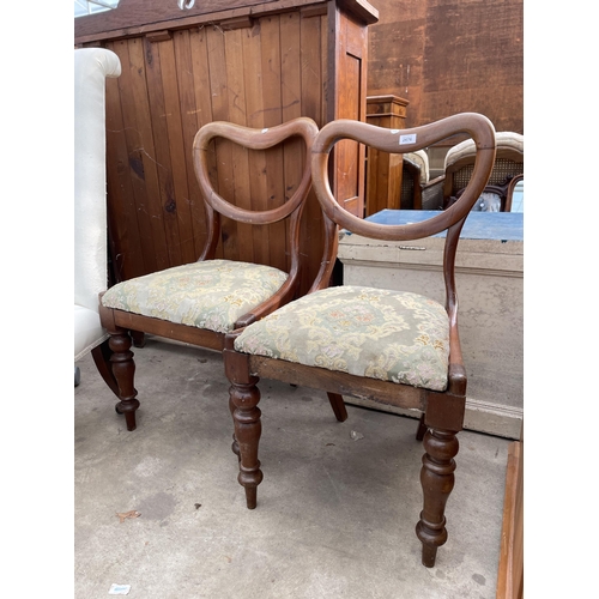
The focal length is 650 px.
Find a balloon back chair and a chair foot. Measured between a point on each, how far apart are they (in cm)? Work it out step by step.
Balloon back chair: at (370, 330), depth ≈ 133.3 cm
Chair foot: at (435, 490), depth ≈ 129.2 cm
Offset in the image plane ≈ 34.2 cm
Depth offset = 133.3 − 129.2 = 4.1 cm
Distance = √(offset in the image plane² + depth offset²) = √(34.2² + 4.1²) = 34.4 cm
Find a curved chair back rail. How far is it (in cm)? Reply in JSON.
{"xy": [398, 146], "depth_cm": 152.8}
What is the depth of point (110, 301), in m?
1.733
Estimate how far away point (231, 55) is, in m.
1.959
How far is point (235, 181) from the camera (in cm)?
208.8
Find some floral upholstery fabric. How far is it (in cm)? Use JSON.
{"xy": [359, 334], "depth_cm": 132.1}
